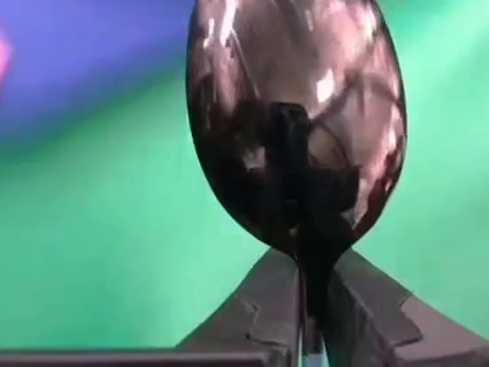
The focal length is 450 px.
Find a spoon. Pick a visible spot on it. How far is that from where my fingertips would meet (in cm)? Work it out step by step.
Where the fingertips would meet: at (309, 256), depth ≈ 11.0 cm
Spoon: at (296, 93), depth ≈ 8.1 cm
Forward = object depth - fingertip depth = 8.1 - 11.0 = -2.9 cm
Right of the fingertips ≈ -0.5 cm
Down from the fingertips ≈ -3.4 cm
Distance = √(forward² + right² + down²) = √((-2.9)² + (-0.5)² + (-3.4)²) = 4.5 cm
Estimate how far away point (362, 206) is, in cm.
8.7
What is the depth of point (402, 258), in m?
0.276
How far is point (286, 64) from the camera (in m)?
0.081
